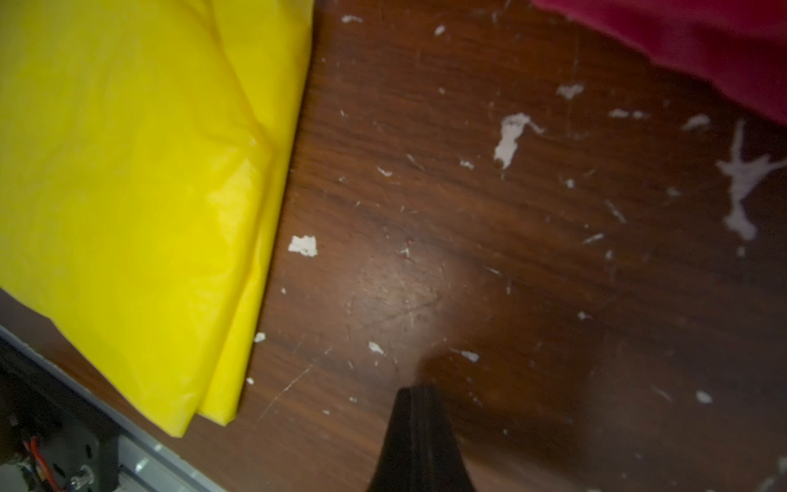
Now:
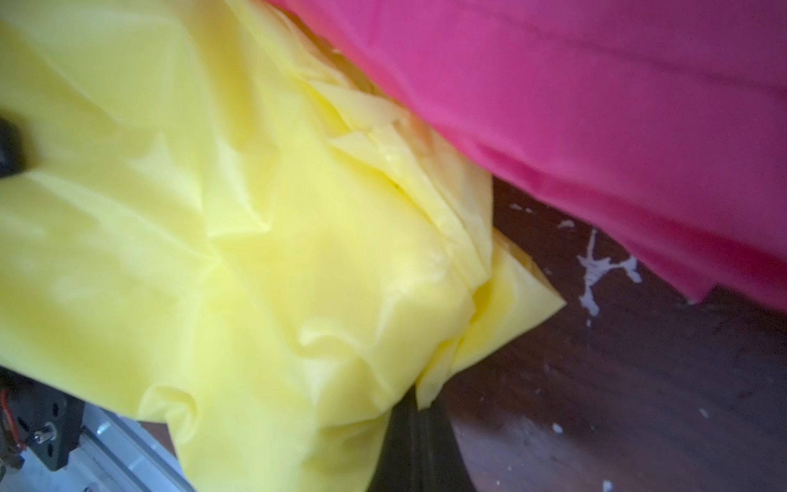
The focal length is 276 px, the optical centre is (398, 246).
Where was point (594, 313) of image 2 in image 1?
[749, 235]
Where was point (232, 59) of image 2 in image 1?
out of view
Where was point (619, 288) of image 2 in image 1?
[783, 194]
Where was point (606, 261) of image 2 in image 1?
[764, 160]
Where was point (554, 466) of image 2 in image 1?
[706, 446]
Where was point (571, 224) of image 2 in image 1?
[704, 120]
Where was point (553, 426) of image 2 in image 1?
[700, 394]
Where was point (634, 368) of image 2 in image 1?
out of view
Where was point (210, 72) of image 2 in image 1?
out of view
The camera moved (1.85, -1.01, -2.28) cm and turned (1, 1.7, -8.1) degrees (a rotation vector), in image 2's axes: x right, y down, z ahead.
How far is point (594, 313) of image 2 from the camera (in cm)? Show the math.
Same point in image 1: (749, 235)
Lens distortion: small
Without the rotation = (749, 235) rotated by (-1, -1.7, 8.1) degrees = (726, 287)
Parallax in x = 726 - 594 = 132 px
Pixels from centre = 726 - 398 = 328 px
Depth = (focal length * move right - pixels from centre * move ahead) / parallax = (276 * 1.85 - 328 * (-2.28)) / 132 = (510.6 - (-747.84)) / 132 = 1258.44 / 132 = 9.5 cm
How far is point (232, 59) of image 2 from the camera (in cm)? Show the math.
Same point in image 1: out of view, so can't triangulate
Estimated depth: about 7.9 cm
